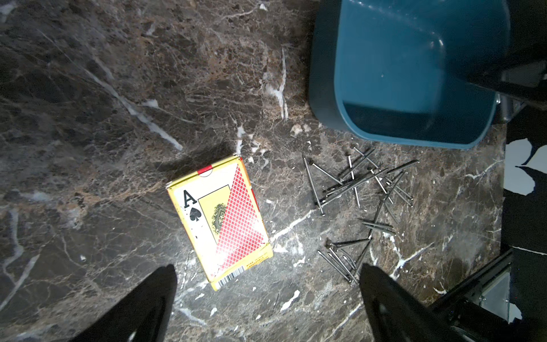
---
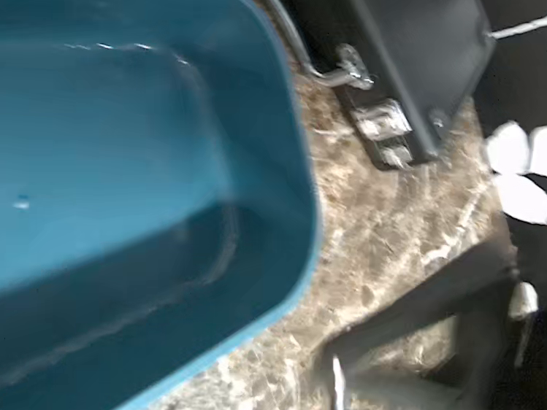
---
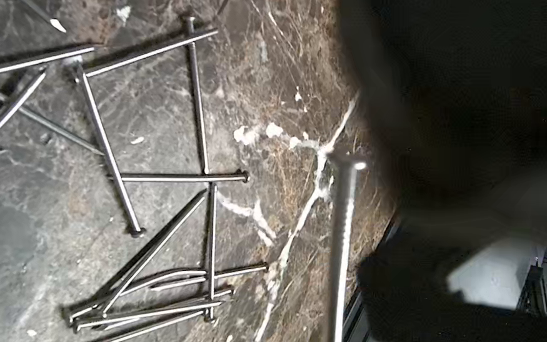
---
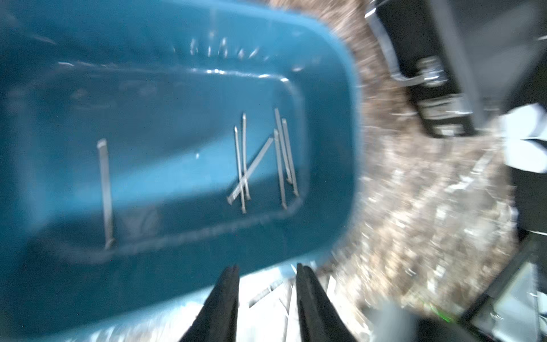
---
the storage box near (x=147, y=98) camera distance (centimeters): 15.4
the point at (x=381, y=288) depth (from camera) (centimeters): 27.1
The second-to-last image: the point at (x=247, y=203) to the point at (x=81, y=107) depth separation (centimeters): 6.5
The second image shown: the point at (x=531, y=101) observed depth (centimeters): 59.0
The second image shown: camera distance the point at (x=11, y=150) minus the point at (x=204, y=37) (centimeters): -4.1
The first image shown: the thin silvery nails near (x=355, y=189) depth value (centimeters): 26.6
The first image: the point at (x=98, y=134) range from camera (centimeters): 14.8
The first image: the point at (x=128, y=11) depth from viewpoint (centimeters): 15.1
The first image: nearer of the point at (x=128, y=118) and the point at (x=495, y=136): point at (x=128, y=118)
